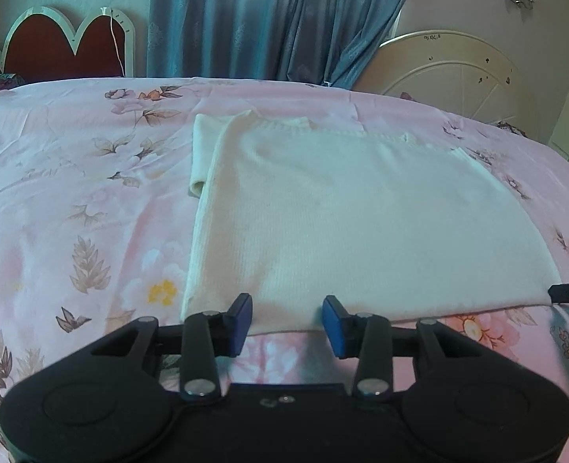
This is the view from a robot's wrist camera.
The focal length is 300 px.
Prompt: Which one is farther, camera-wise: the spot at pixel column 426, row 248 or the spot at pixel column 178, row 26?
Response: spot at pixel column 178, row 26

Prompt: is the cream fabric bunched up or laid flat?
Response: laid mostly flat

Prompt: From where this photo was taken, how far away is the cream round panel at pixel column 459, row 72 (inches)? Digits only.
Response: 55.9

Prompt: Determine the additional camera distance of the spot at pixel column 213, row 30 over the spot at pixel column 462, row 245. Answer in inches. Digits only.
Response: 38.7

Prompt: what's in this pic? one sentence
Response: A black gripper with blue fingertips faces a piece of cream fabric laid out on a pink floral bedsheet.

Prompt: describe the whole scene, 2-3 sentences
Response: A cream cloth is spread on a bed covered with a pale pink floral sheet, with a black gripper with blue tips in the foreground and a dark tip touching the cloth's corner at the right edge. Behind the bed are a blue-grey curtain, a brown panel with a cream scalloped border on the left, and a cream rounded panel on the right.

